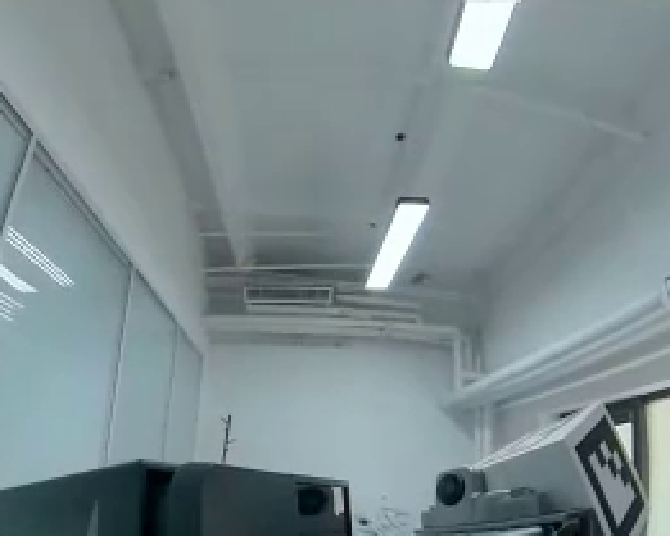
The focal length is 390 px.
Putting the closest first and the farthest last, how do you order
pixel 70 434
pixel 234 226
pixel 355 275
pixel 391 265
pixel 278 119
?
pixel 70 434, pixel 278 119, pixel 391 265, pixel 234 226, pixel 355 275

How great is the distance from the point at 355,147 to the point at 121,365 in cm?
219.2

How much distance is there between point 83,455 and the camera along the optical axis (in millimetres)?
1346

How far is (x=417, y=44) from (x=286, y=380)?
3146 millimetres

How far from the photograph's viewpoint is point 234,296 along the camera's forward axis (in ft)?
13.813

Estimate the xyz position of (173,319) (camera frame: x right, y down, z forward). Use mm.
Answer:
(-1260, 375, 2886)

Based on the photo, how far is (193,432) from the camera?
3.390m

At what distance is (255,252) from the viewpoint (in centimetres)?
400.5

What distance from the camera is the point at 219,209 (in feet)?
10.960

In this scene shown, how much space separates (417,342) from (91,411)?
369.6cm

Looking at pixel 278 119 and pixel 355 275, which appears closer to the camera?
pixel 278 119

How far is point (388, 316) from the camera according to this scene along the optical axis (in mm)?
4200

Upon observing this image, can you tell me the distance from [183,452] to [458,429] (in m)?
2.874

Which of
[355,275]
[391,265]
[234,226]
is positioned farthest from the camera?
[355,275]

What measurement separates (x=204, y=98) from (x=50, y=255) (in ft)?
4.923

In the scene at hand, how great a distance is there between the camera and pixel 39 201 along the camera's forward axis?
1.228m

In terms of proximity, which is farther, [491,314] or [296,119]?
[491,314]

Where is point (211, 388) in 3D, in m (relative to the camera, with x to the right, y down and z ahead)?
(-1.252, 1.249, 3.797)

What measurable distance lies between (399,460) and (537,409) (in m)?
1.397

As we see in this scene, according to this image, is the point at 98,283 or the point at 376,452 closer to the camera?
the point at 98,283

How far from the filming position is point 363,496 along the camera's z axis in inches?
136.65

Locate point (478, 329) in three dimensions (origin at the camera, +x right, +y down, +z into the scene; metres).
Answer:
(1.567, 0.608, 4.366)

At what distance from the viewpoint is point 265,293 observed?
12.735 feet
